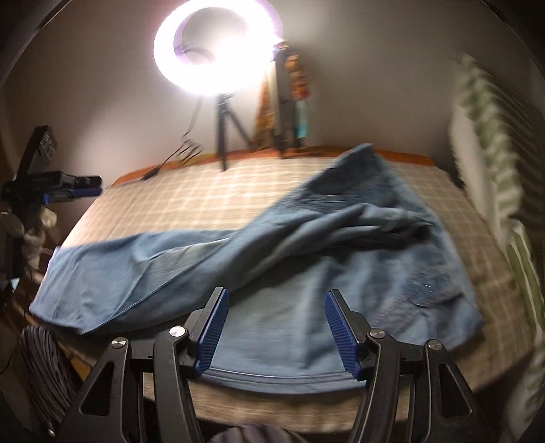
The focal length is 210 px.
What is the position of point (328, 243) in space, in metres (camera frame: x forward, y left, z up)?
(0.284, -0.077, -0.014)

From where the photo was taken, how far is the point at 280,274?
27.6 centimetres

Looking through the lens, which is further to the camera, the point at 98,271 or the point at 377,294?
the point at 98,271

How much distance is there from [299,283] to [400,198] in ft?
0.749

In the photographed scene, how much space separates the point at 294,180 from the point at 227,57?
1.087 ft

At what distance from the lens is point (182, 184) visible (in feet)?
1.603

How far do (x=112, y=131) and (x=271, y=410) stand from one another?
86.9 centimetres

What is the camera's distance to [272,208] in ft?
1.005

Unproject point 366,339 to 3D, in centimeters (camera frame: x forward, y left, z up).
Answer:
(6.9, -3.7, -4.2)

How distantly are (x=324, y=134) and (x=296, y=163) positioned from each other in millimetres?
137

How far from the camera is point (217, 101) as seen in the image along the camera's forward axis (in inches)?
16.85

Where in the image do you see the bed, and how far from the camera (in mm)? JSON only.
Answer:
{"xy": [191, 201], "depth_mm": 433}

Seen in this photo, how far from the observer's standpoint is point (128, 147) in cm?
57.5

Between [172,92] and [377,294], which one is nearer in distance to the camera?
[377,294]

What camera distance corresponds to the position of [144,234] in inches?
14.10

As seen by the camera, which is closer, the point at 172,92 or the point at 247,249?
the point at 247,249

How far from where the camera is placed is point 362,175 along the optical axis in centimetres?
33.0

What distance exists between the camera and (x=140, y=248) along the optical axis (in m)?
0.338
